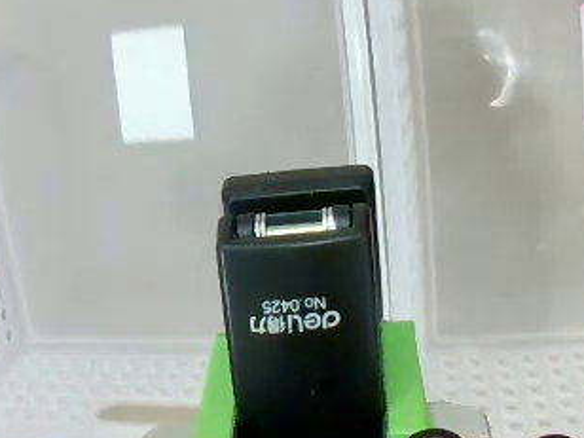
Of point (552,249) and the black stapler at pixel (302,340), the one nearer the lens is the black stapler at pixel (302,340).
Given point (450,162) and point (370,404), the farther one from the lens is point (450,162).
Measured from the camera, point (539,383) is 27.8 centimeters away.
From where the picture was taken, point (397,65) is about 25.7 centimeters away.
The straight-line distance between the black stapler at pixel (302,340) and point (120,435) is 18.8 centimeters.
